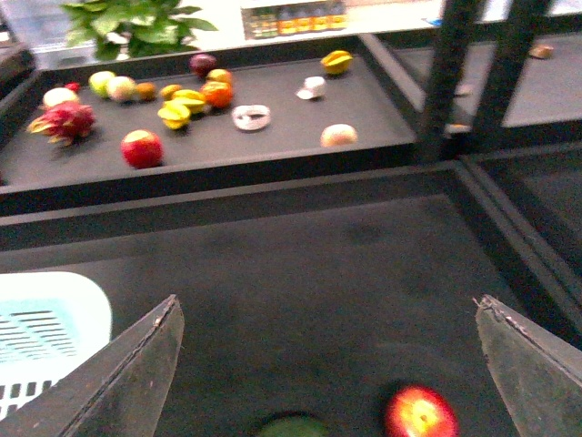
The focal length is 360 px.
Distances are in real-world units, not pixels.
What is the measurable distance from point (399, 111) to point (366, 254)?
1.715ft

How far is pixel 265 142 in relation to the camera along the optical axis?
36.76 inches

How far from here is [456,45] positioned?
583mm

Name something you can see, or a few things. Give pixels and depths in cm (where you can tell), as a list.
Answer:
- raised dark tray (274,155)
- dark green fruit (293,426)
- red apple (419,414): 39.8 cm

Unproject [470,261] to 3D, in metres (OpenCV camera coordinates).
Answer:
(0.309, 0.067, 0.623)

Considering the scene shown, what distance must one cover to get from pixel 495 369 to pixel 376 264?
21.81 inches

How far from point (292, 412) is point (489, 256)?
0.420m

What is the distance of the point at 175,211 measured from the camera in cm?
70.5

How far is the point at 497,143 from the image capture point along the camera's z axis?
0.766 metres

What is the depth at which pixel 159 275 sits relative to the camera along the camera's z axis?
2.119ft

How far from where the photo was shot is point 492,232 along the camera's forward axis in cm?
61.2

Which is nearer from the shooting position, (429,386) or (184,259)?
(429,386)

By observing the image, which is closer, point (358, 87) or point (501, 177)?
point (501, 177)

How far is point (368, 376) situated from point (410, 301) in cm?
14.4

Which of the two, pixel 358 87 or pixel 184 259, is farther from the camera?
pixel 358 87

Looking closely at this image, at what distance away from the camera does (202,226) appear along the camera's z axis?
0.721 m

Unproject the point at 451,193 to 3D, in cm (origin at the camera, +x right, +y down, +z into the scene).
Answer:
(31.9, -5.8, 72.0)

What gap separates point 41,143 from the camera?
3.266ft
